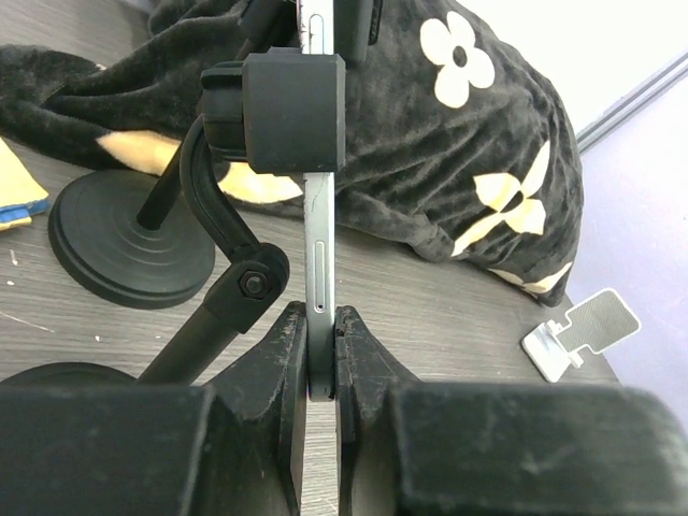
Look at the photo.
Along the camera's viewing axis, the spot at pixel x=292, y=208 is 44 cm out.
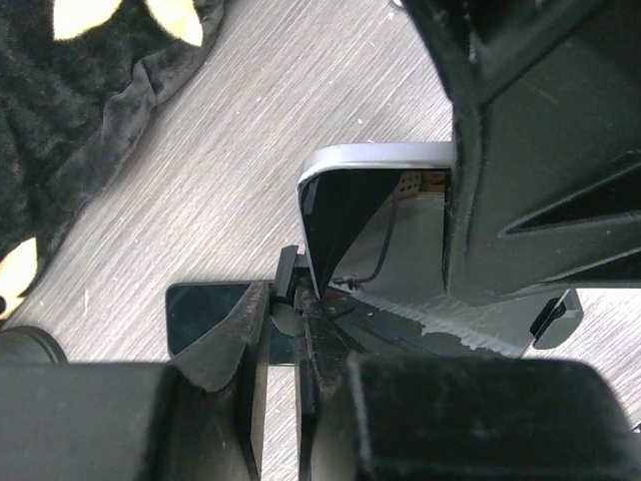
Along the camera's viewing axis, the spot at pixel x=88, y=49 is 29 cm out.
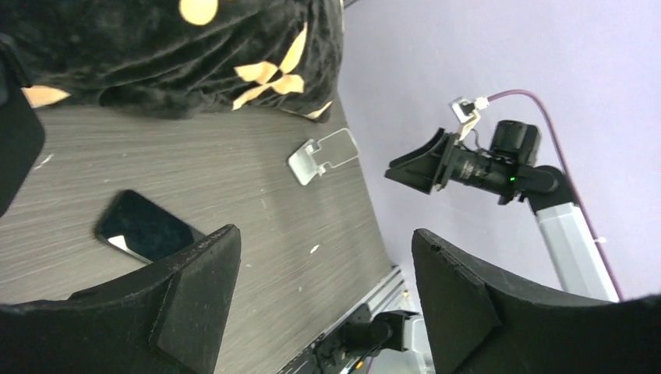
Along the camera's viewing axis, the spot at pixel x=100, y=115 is 42 cm out.
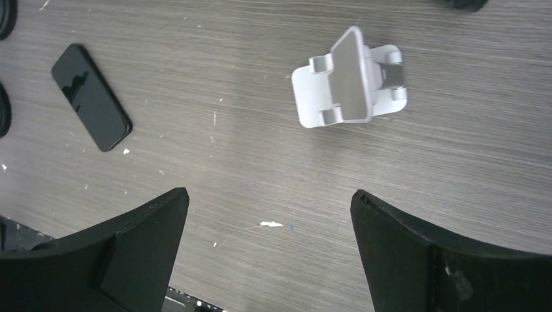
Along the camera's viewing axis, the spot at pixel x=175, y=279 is 42 cm out.
